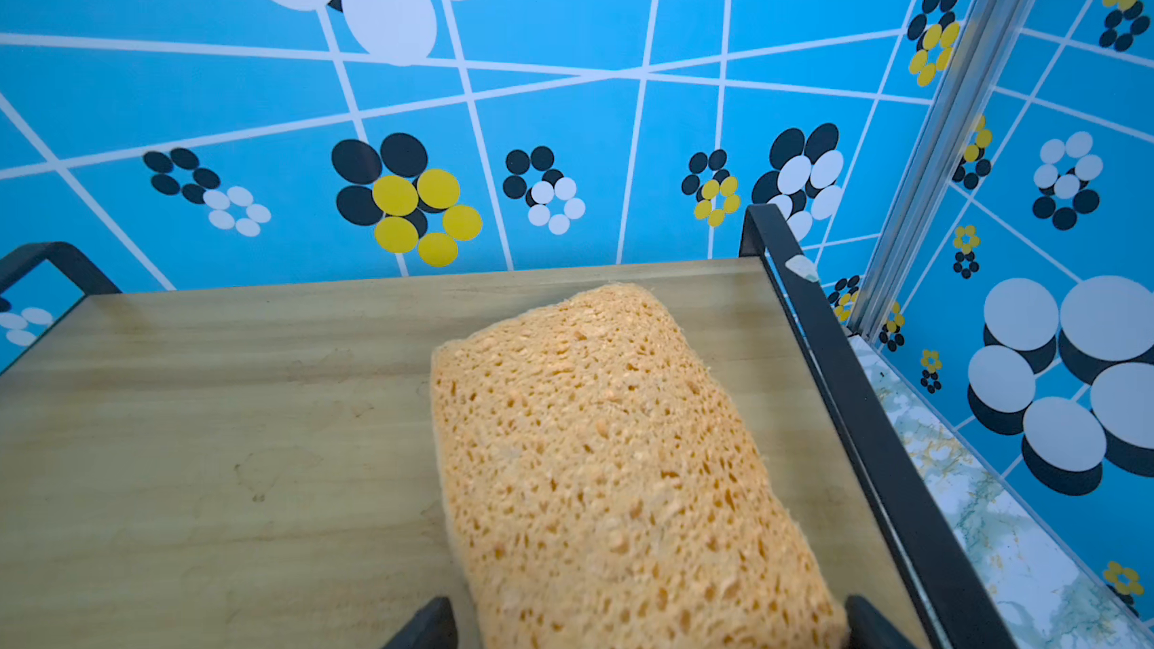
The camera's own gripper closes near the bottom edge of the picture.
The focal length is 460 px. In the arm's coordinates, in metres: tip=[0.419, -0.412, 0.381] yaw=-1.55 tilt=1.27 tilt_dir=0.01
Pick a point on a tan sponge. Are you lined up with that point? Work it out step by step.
Tan sponge: at (620, 488)
Where the gripper would land, going straight down: (641, 623)
Offset right in the image ≈ -0.006 m
Offset up in the image ≈ 0.022 m
Image right, in the arm's axes = (cos(yaw), sin(yaw)) = (cos(-1.55), sin(-1.55)) = (0.021, -1.000)
Image up, in the arm's axes = (-sin(yaw), cos(yaw)) = (1.000, 0.021)
Move = offset right · image right + offset up · image up = -0.006 · (0.021, -1.000) + 0.022 · (1.000, 0.021) = (0.022, 0.006) m
Target = tip + move = (0.419, -0.412) + (0.022, 0.006) = (0.441, -0.406) m
Length of the move = √(0.022² + 0.006²) = 0.023 m
Lined up (within 0.02 m)? 0.023 ≥ 0.02, so no
